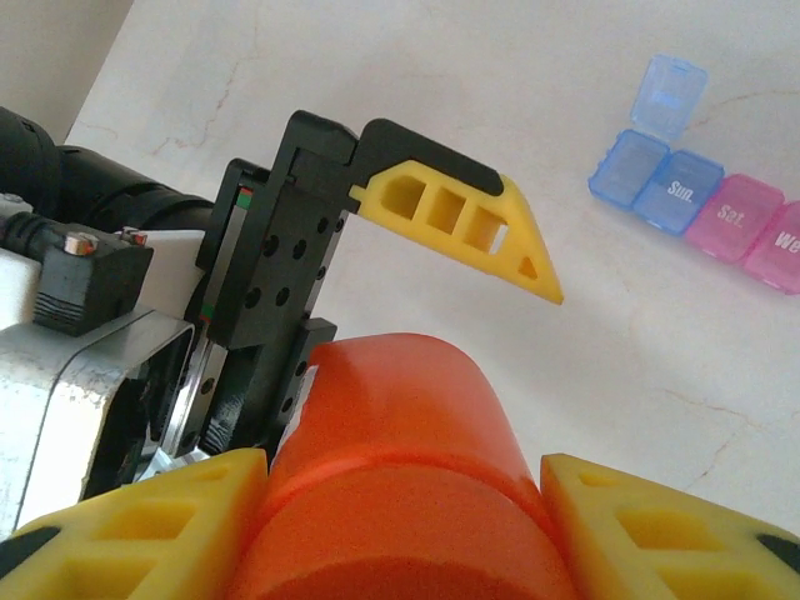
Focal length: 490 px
If a portrait-mode effect kept the foreground crisp and blurred the background, which of the orange bottle at [400, 463] or the pill-box strip at [700, 200] would end up sharper?
=> the orange bottle
Suppose something hits the orange bottle at [400, 463] on the side next to the pill-box strip at [700, 200]. Does the orange bottle at [400, 463] move right or left in the image?
=> left
Which side of the pill-box strip at [700, 200], left or right from the camera's view, is nearer to the orange bottle at [400, 463] for a hand to reach in?
=> left
Sliding a ruler held flat across the picture from its bottom edge upward, which of the orange bottle at [400, 463] or the pill-box strip at [700, 200] does the ruler reach first?
=> the orange bottle
